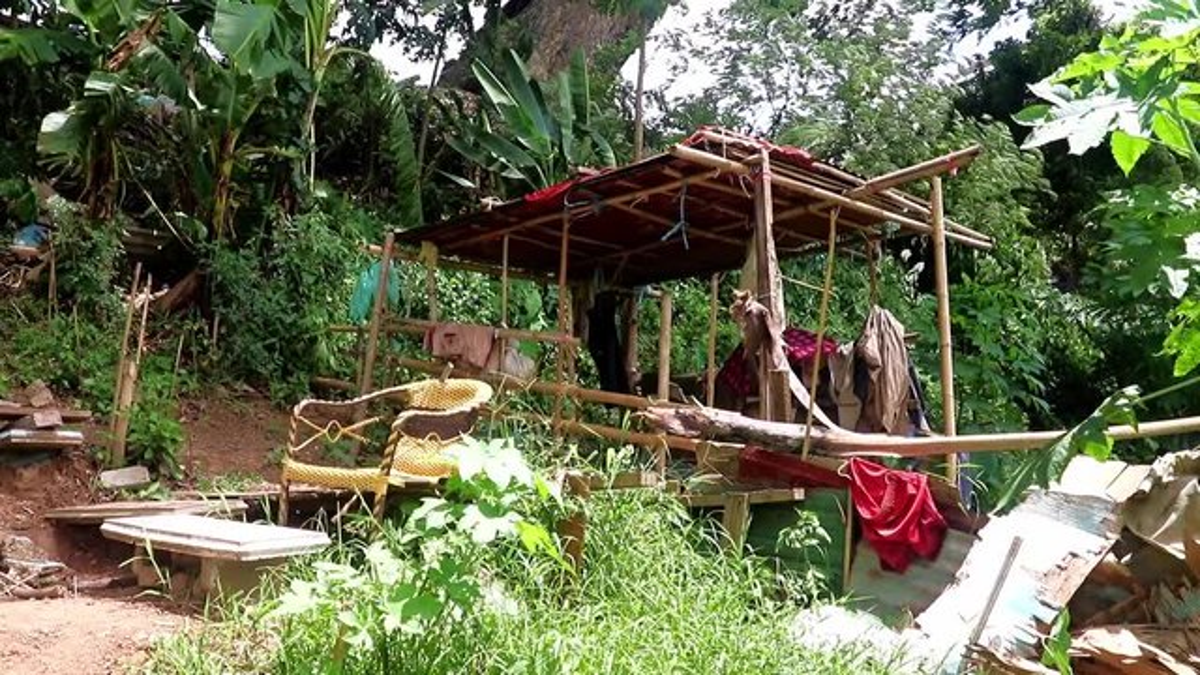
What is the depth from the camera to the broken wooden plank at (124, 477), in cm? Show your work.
Edges: (98, 480), (150, 475)
True size parallel to the image plane ≈ 31.8 cm
Size in pixels = √((150 − 98)² + (480 − 475)²) = 52 px
Focal length ≈ 1050 px
Distance = focal length × true size ÷ size in pixels = 1050 × 31.8 ÷ 52 = 642.1 cm
